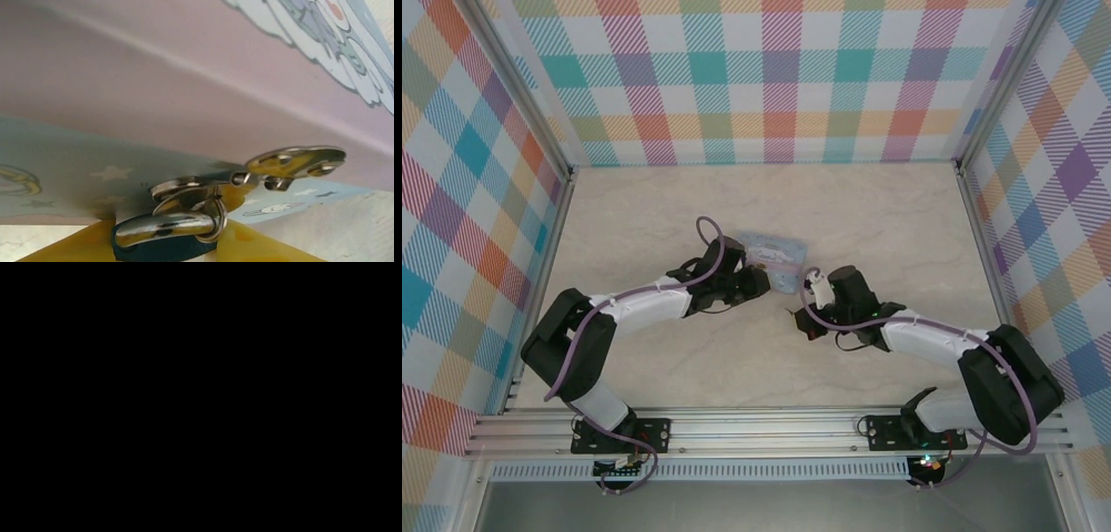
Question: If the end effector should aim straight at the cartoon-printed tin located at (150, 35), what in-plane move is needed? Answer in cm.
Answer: Left: 0 cm, up: 6 cm

